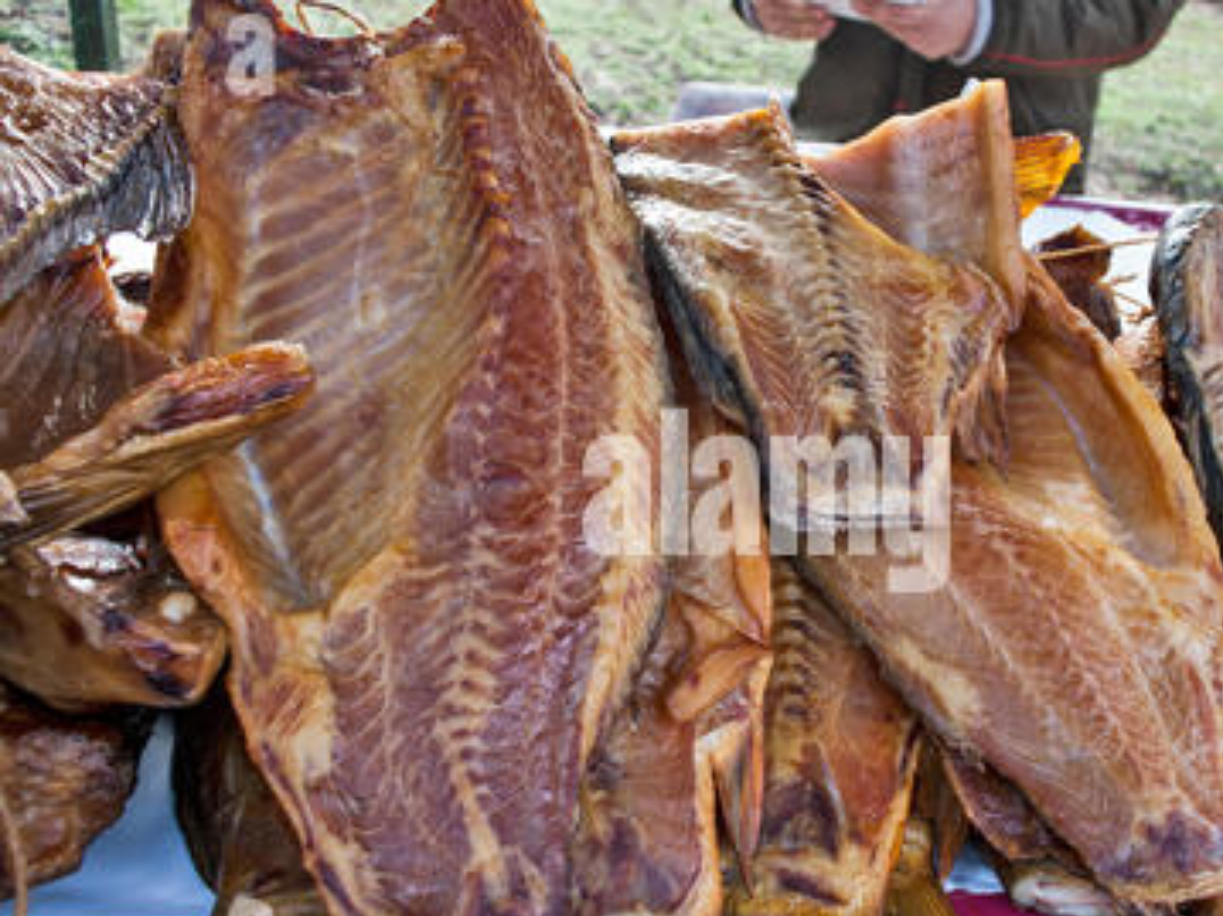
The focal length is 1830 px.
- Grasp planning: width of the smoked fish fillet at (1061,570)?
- About 173 millimetres.
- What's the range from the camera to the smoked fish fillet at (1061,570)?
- About 860 millimetres.
